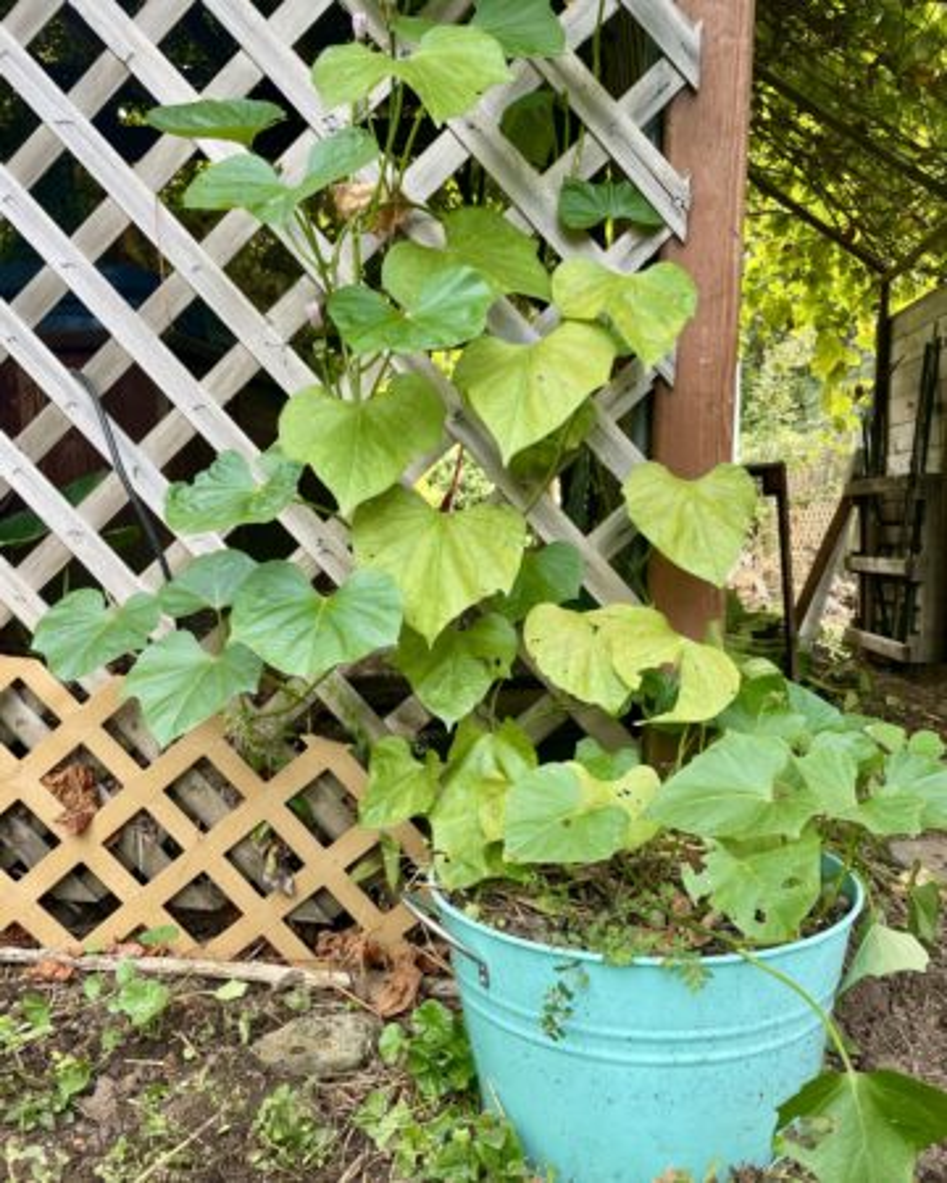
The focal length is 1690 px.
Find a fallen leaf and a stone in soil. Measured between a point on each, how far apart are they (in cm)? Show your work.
Fallen leaf: at (74, 797), depth ≈ 197.1 cm
Stone in soil: at (319, 1044), depth ≈ 178.5 cm
Gap across the image ≈ 38.4 cm
Depth gap = 197.1 - 178.5 = 18.6 cm
Total distance = √(gap across the image² + depth gap²) = √(38.4² + 18.6²) = 42.7 cm
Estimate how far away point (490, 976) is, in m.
1.593
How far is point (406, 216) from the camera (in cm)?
183.9
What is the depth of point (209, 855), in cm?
196.4
